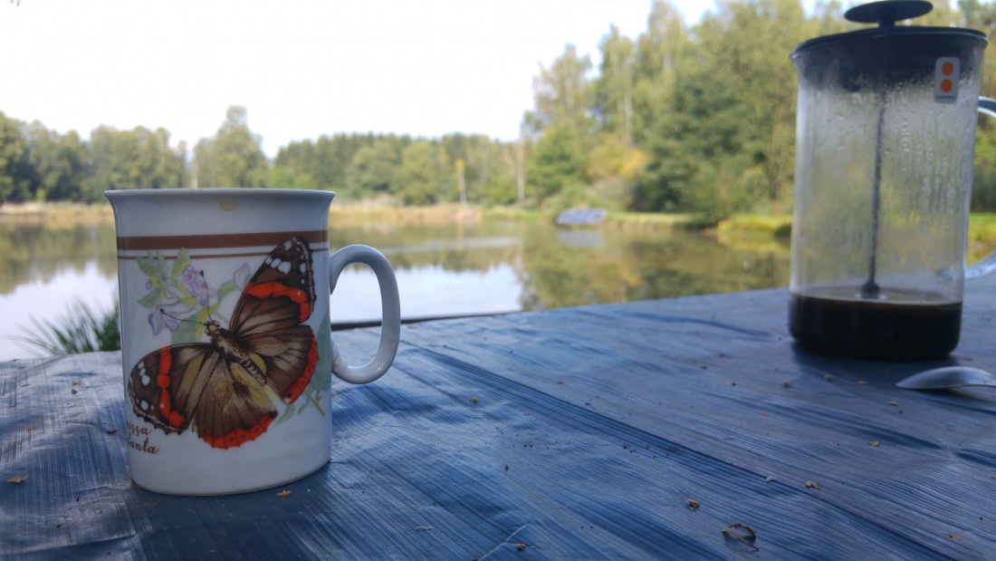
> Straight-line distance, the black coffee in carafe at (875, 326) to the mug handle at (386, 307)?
28.5 cm
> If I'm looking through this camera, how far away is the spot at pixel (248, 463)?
26.0 cm
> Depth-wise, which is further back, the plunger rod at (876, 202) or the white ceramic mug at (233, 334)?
the plunger rod
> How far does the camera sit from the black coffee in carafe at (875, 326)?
43.6 cm
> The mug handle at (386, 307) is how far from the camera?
29.6 cm
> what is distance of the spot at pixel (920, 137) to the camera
43.9 cm
